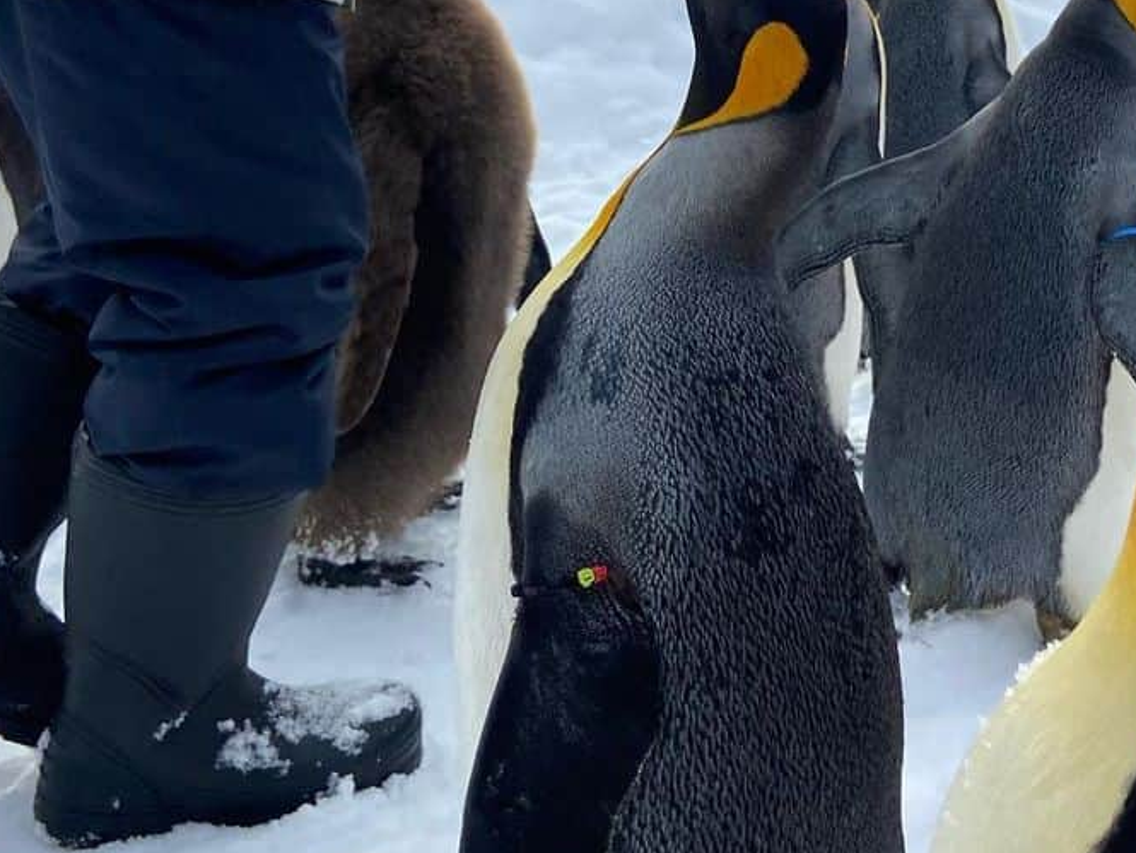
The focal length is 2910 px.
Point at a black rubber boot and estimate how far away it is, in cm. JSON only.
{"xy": [190, 676], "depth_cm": 202.9}
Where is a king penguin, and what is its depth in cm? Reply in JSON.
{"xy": [687, 686], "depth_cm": 181.3}
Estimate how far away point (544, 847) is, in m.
1.777
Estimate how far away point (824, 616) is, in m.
1.838
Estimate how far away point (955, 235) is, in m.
2.432
